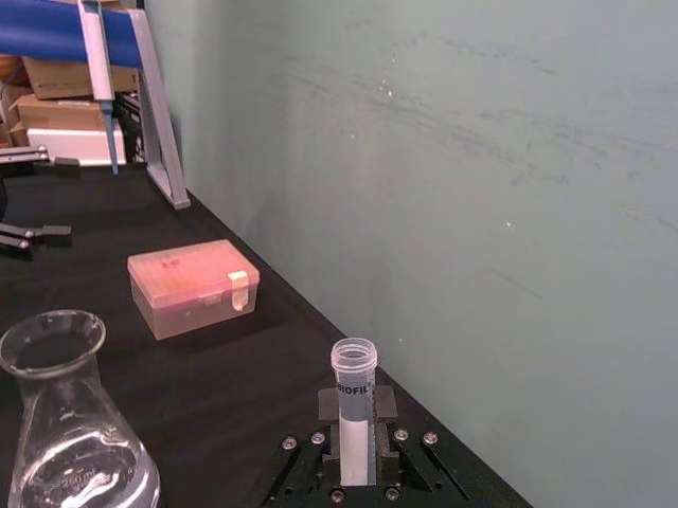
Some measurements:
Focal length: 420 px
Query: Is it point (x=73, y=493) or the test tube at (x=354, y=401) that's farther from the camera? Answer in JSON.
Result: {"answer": "point (x=73, y=493)"}
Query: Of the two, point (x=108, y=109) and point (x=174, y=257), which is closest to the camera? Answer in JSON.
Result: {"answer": "point (x=174, y=257)"}
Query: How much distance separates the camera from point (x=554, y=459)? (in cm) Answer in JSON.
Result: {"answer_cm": 68.7}
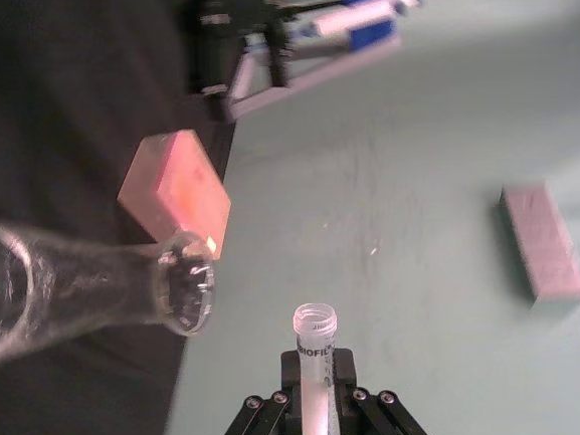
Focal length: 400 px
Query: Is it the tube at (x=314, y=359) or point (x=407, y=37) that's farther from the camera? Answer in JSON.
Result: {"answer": "point (x=407, y=37)"}
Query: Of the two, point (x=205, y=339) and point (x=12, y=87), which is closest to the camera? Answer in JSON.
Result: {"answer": "point (x=12, y=87)"}
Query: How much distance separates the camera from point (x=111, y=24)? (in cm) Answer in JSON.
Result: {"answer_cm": 37.2}
